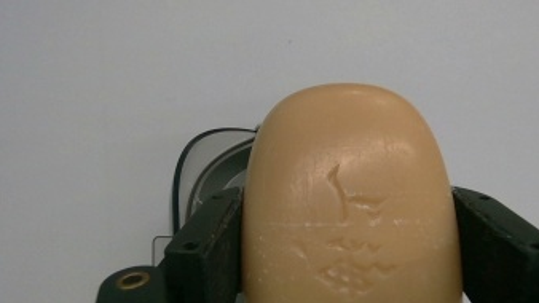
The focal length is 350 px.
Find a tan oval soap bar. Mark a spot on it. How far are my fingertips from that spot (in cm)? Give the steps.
Where the fingertips would meet: pixel (339, 214), depth ≈ 11.4 cm
Tan oval soap bar: pixel (353, 275), depth ≈ 7.7 cm
Forward = object depth − fingertip depth = 7.7 − 11.4 = -3.7 cm
Right of the fingertips ≈ 0.0 cm
Down from the fingertips ≈ 1.1 cm
Total distance = √(forward² + right² + down²) = √((-3.7)² + 0.0² + 1.1²) = 3.9 cm
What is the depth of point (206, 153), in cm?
14.5
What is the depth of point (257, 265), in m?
0.081
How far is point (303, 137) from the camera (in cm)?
8.7
